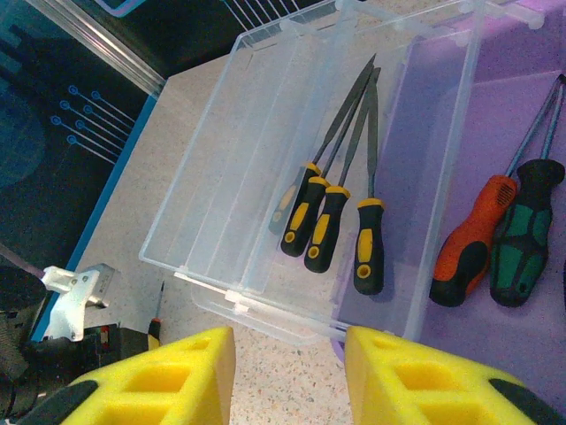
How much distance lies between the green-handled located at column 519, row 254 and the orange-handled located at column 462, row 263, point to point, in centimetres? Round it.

Looks like 3 cm.

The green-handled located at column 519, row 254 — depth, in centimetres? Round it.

That's 21 cm.

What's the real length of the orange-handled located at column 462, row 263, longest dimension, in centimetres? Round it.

Roughly 10 cm at its longest.

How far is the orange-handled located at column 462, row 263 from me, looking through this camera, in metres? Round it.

The depth is 0.23 m.

